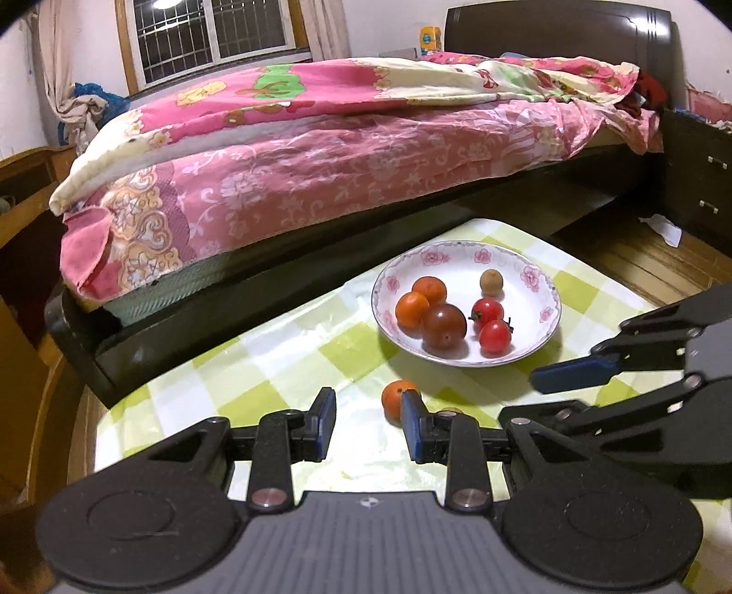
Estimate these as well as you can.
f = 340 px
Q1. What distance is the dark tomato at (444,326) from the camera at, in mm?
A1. It's 280 millimeters away.

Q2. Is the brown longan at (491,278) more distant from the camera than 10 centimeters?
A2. Yes.

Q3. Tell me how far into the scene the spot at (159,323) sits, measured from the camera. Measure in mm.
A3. 301 millimeters or so.

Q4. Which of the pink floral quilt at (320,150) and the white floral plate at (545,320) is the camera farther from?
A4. I'd go with the pink floral quilt.

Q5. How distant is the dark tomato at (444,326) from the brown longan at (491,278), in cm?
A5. Around 9.5 centimeters, point to point.

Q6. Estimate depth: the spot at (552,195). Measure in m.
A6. 0.568 meters or so.

